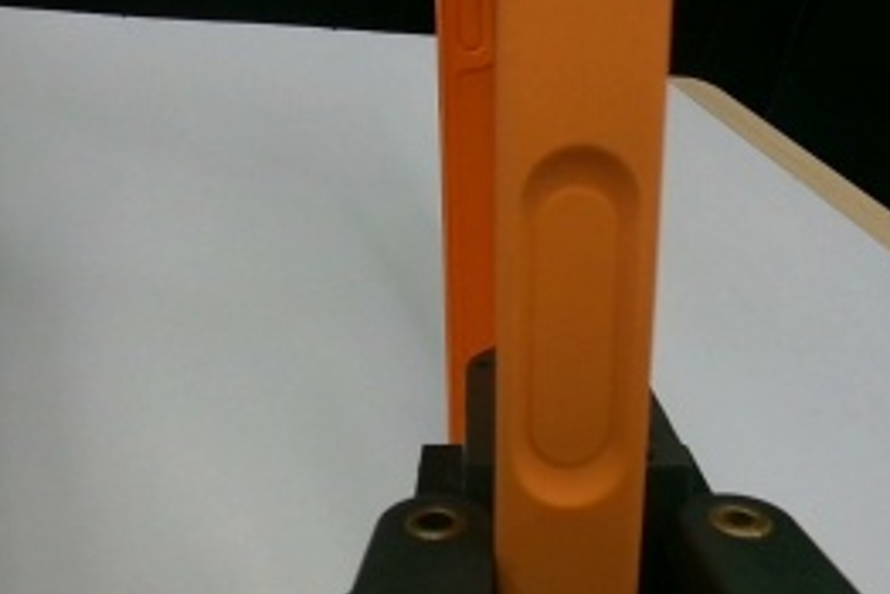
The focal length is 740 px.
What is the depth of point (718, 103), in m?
0.602
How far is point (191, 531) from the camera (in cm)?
19.8
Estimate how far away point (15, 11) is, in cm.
40.0
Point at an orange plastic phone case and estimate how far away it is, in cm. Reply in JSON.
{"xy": [582, 8], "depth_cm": 5.4}
